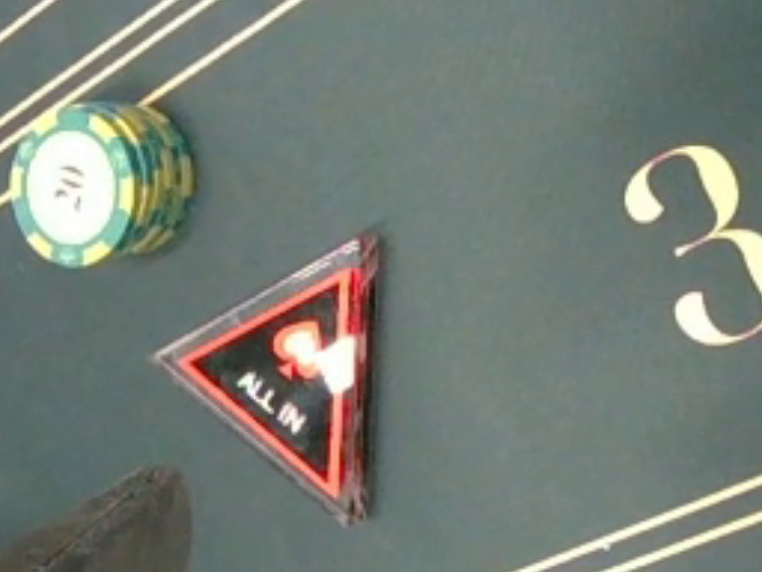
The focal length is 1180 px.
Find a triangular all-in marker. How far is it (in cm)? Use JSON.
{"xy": [278, 364], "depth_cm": 29.2}
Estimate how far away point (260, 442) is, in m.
0.296
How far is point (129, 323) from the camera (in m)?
0.317
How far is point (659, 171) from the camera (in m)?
0.258
